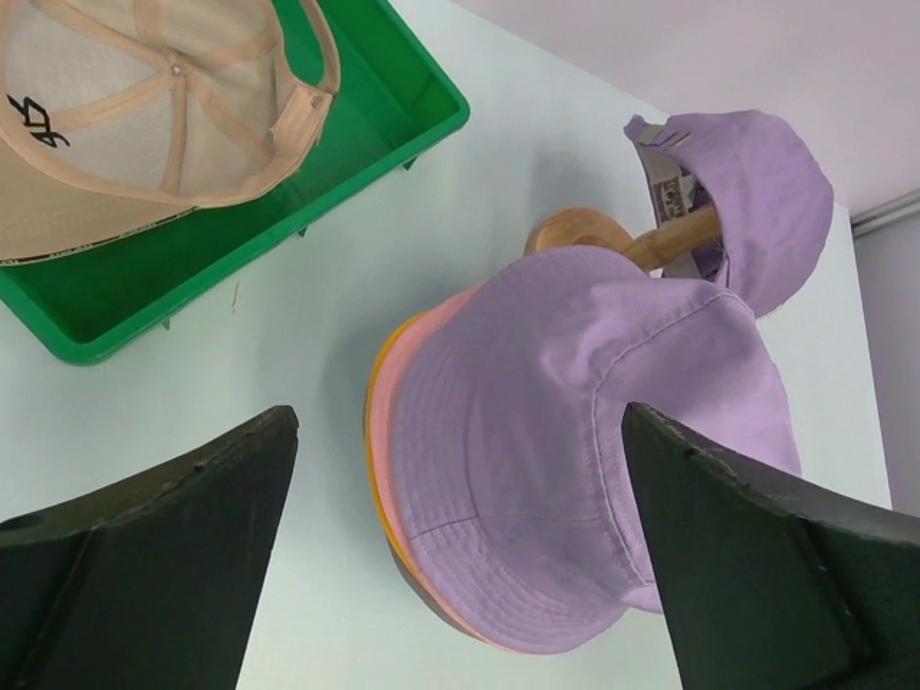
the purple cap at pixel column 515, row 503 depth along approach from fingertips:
2.3 cm.
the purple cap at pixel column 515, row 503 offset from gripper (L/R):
2.5 cm right.
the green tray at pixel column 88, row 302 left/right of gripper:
Left.
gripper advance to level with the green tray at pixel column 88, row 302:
18.2 cm.
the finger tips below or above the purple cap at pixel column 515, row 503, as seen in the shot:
Above.
